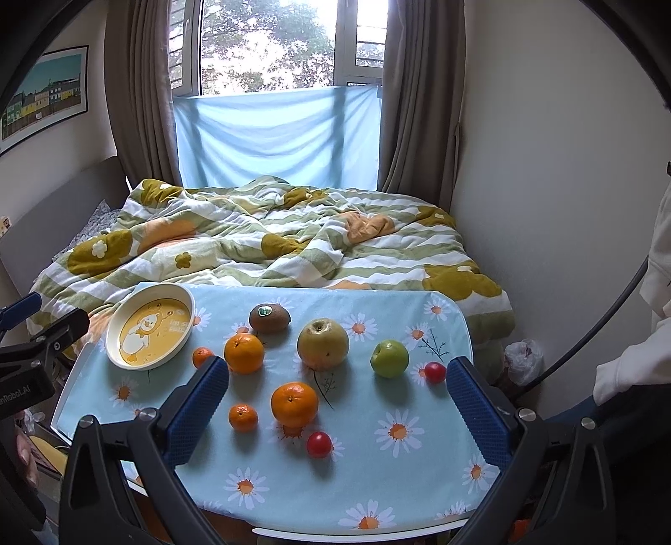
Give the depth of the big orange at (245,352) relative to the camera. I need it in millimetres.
322
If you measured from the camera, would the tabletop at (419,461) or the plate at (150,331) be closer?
tabletop
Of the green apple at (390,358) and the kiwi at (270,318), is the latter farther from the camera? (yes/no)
Yes
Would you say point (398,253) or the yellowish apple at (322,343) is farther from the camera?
point (398,253)
